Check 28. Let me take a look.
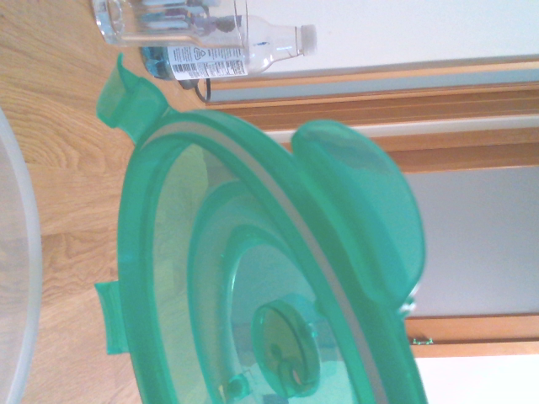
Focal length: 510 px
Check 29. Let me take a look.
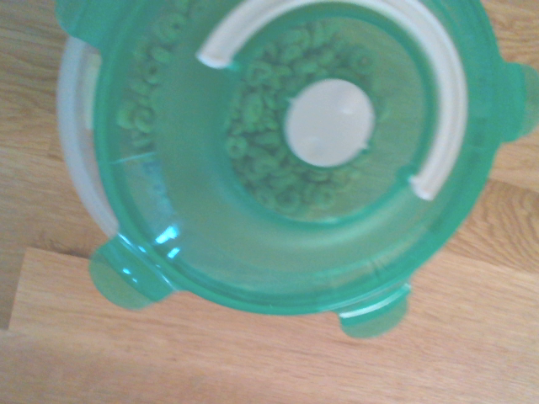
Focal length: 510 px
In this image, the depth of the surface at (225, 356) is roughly 0.30 meters.
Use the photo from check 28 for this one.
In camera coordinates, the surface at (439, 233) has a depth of 2.53 meters.
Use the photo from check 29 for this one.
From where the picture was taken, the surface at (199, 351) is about 0.30 meters away.
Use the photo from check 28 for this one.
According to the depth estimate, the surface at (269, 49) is 0.61 meters from the camera.
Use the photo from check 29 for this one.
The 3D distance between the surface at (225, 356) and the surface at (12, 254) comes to 0.13 meters.
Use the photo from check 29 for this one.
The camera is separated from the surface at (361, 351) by 0.31 meters.
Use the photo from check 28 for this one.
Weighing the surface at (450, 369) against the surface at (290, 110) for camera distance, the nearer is the surface at (290, 110).
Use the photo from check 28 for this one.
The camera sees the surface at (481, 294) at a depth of 2.56 meters.
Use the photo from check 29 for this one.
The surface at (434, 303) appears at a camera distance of 0.32 meters.
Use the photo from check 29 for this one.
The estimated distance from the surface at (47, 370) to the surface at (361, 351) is 0.18 meters.
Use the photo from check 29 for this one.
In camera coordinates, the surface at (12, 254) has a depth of 0.28 meters.
